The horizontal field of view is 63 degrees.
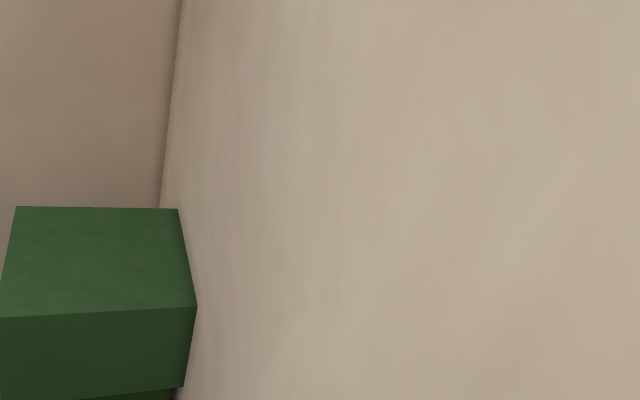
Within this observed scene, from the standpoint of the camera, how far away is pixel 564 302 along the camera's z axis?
247mm

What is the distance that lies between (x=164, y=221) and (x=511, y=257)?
107.4cm

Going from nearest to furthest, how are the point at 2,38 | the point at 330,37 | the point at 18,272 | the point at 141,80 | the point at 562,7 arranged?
1. the point at 562,7
2. the point at 330,37
3. the point at 18,272
4. the point at 2,38
5. the point at 141,80

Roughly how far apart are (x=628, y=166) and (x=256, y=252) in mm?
526

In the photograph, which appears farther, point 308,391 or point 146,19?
point 146,19

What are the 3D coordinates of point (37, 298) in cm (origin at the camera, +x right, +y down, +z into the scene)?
(-51.7, 18.0, 95.8)

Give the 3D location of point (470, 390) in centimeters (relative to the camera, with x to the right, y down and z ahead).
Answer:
(8.8, 11.1, 30.5)

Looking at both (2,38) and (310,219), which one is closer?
(310,219)

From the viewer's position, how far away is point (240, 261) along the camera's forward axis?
0.763m

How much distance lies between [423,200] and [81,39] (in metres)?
1.212

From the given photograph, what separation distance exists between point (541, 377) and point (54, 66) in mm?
1366

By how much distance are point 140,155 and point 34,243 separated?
1.626ft

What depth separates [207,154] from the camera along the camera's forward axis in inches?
39.04

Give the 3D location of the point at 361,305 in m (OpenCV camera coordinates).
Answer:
(0.034, 0.086, 0.427)

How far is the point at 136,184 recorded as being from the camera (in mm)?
1563

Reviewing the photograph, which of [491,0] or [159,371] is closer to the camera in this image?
[491,0]

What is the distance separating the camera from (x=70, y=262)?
105.5 cm

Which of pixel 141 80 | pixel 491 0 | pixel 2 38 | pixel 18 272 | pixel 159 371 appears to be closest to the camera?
pixel 491 0

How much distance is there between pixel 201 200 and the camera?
1033 millimetres

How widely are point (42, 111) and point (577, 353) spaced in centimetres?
142.7

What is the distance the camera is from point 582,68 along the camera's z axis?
0.789 ft

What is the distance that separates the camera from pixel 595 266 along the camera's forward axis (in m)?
0.232

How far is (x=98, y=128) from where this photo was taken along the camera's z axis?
4.689ft
